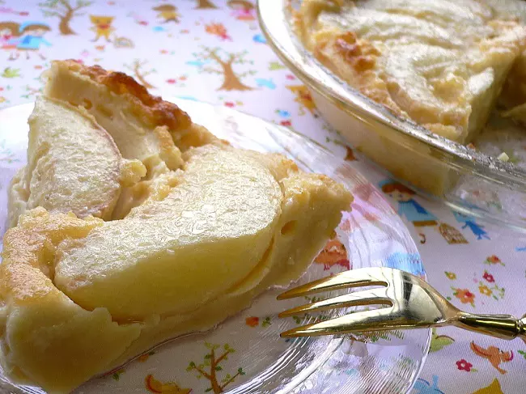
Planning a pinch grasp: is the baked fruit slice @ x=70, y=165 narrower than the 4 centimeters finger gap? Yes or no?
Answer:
yes
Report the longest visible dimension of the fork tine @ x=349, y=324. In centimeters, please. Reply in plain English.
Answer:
Around 3.0 centimeters, longest side.
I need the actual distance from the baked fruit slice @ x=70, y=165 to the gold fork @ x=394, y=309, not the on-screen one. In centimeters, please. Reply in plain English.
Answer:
Best guess: 9.6 centimeters.
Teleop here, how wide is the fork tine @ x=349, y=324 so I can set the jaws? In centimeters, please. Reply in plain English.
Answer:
About 0.5 centimeters, judging by the image.
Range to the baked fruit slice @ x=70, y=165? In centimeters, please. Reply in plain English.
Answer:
Estimated at 24.6 centimeters.
